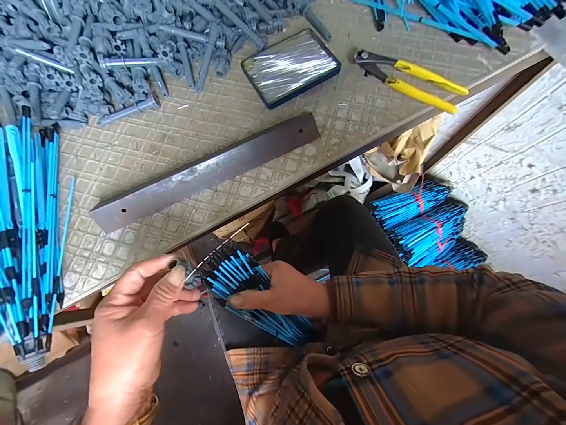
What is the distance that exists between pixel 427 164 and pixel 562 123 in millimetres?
446

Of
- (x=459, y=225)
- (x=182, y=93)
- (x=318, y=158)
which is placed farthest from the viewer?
(x=459, y=225)

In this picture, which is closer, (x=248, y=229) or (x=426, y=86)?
(x=426, y=86)

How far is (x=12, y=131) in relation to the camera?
328 millimetres

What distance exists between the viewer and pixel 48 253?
0.31 metres

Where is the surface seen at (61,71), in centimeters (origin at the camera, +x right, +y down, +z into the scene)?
(-32.0, -20.4, 36.3)

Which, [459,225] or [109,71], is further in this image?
[459,225]

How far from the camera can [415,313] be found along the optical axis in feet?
0.95

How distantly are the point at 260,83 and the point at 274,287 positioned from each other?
0.977ft

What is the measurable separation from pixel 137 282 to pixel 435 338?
0.942 ft

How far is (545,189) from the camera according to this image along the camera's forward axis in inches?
25.09

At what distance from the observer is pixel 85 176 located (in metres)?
0.36

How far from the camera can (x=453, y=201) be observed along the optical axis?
961 millimetres

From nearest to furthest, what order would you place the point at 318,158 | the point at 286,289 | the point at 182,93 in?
the point at 286,289, the point at 318,158, the point at 182,93

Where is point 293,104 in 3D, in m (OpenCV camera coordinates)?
(0.016, -0.161, 0.374)

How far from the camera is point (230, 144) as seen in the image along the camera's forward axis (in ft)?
1.19

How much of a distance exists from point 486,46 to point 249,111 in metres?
0.36

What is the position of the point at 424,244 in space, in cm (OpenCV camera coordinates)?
(48.0, 11.0, 85.3)

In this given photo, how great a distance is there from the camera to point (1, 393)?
0.82 m

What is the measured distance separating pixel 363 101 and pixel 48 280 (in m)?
0.47

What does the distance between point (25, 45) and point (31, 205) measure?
22.1 centimetres

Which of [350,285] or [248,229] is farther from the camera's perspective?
[248,229]

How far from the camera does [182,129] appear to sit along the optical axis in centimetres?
37.4
